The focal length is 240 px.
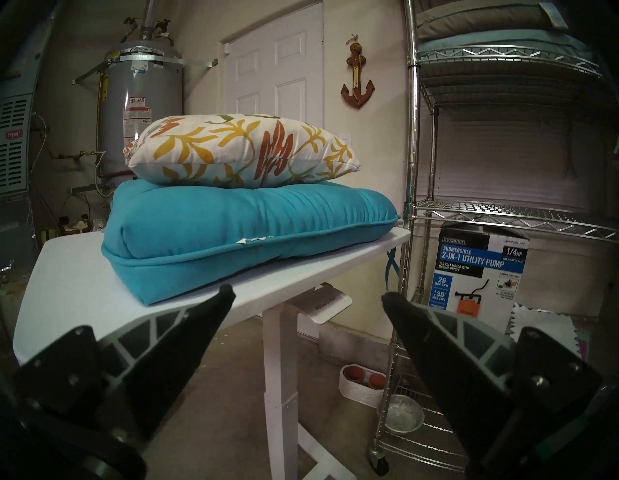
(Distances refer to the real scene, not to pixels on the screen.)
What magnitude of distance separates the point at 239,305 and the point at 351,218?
184mm

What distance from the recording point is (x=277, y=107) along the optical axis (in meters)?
1.35

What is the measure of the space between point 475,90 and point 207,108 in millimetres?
1737

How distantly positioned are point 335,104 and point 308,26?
1.713 ft

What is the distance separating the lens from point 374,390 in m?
1.02

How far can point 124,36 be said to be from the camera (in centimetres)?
134.1

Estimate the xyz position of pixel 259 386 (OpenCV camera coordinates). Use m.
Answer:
(-0.251, 0.776, 1.167)

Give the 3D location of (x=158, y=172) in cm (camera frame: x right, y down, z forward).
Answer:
(-13.1, -5.8, 19.4)

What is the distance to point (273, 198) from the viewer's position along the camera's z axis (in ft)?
0.83

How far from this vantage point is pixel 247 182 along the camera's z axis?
0.931ft

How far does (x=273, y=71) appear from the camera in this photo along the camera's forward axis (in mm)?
1322

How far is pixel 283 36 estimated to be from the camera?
1238 millimetres

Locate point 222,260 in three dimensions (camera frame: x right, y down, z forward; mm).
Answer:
(-72, 18, 195)

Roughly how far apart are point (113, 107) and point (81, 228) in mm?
844

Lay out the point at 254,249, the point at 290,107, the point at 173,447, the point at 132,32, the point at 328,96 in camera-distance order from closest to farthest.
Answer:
the point at 254,249
the point at 173,447
the point at 328,96
the point at 290,107
the point at 132,32

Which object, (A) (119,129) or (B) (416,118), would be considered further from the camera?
(A) (119,129)

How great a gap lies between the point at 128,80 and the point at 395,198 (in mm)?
1866

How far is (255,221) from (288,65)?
4.701 feet

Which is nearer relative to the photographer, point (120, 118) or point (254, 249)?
point (254, 249)

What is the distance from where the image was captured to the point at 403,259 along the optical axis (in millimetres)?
578

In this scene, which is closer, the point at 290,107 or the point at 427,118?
the point at 427,118

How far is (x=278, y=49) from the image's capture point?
4.187ft

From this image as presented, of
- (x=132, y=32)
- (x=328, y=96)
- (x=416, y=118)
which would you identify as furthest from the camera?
(x=132, y=32)
